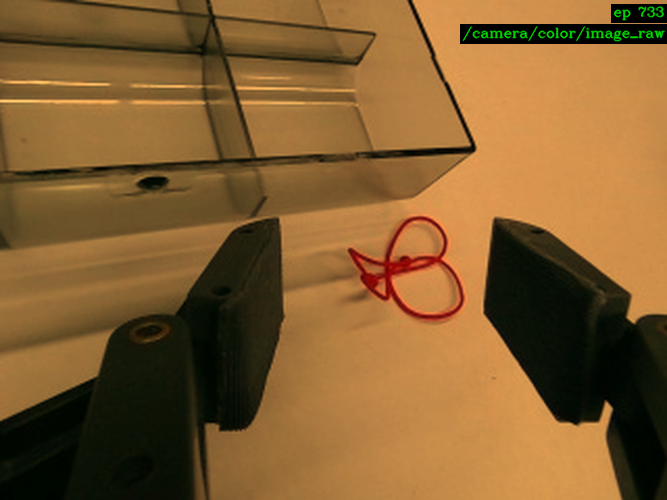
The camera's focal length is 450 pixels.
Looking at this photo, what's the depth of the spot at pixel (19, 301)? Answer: 11.4 cm
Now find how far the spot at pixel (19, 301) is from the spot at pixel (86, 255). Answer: 1.8 cm
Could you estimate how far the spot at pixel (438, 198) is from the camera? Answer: 18.1 cm
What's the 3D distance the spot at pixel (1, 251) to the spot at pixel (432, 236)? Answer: 13.4 cm
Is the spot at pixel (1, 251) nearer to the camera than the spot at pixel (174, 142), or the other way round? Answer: The spot at pixel (1, 251)
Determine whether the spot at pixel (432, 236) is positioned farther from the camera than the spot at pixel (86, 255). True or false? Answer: True
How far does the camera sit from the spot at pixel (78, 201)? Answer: 9.4 cm
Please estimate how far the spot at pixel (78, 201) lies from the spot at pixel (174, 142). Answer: 5.5 cm
